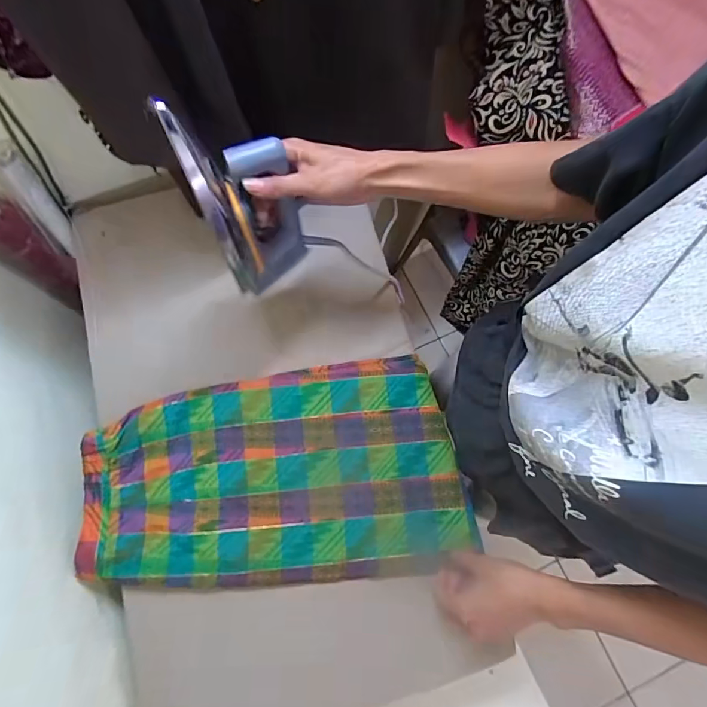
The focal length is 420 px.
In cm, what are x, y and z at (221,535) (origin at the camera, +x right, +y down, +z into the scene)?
(-17.4, 24.1, 56.1)

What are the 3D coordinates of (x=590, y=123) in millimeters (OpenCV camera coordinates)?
(327, -318, 586)

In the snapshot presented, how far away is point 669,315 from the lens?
0.253 metres

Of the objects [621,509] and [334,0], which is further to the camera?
[334,0]

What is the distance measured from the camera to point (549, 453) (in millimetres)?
365

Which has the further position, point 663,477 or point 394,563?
point 394,563

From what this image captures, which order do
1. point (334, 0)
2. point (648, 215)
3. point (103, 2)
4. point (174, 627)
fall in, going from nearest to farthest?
point (648, 215)
point (103, 2)
point (334, 0)
point (174, 627)

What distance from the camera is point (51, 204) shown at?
0.631 meters

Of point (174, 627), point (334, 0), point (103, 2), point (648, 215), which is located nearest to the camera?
point (648, 215)

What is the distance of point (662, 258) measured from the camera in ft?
0.841

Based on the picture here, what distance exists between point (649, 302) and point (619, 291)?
2.7 centimetres

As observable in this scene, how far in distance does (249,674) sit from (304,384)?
0.408 meters

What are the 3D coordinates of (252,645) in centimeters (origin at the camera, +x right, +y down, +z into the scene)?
(-14.4, 41.8, 60.7)

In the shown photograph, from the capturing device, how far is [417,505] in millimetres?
576

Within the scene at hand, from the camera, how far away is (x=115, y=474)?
560 mm

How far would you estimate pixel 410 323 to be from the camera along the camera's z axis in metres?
1.492

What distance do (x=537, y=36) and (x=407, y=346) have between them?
18.89 inches

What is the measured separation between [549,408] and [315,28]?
54.4 cm

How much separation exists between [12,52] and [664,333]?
1.953ft

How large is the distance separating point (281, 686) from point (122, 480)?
1.184 ft

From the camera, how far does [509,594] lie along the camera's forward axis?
44.0 centimetres

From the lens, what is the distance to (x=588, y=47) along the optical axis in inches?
22.51

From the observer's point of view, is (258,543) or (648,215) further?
(258,543)
